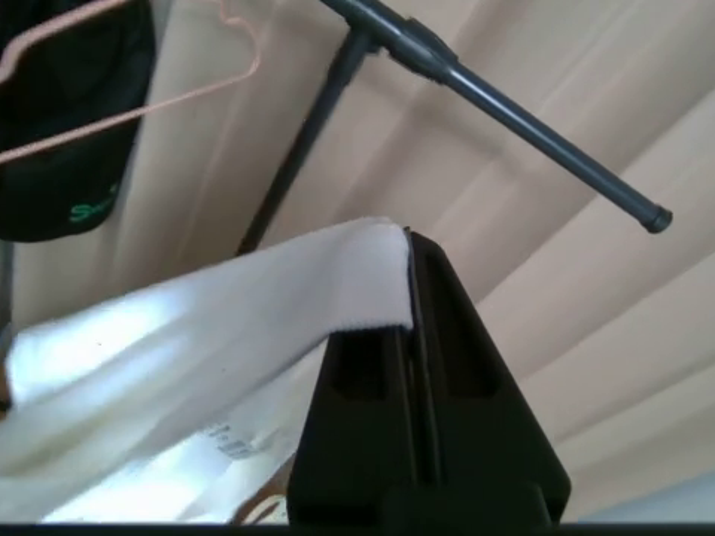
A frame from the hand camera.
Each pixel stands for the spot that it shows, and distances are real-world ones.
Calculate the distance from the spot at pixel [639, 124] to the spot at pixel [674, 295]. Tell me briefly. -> That's roughly 0.282m.
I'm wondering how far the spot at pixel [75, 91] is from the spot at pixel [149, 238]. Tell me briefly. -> 0.350m or so.
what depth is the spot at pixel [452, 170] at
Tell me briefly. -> About 0.674m from the camera.
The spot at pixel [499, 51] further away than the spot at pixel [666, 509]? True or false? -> false
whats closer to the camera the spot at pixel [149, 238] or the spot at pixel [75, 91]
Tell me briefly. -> Going with the spot at pixel [75, 91].
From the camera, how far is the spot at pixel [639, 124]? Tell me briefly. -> Roughly 0.571m.
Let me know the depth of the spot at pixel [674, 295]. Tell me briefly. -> I'd estimate 0.705m.
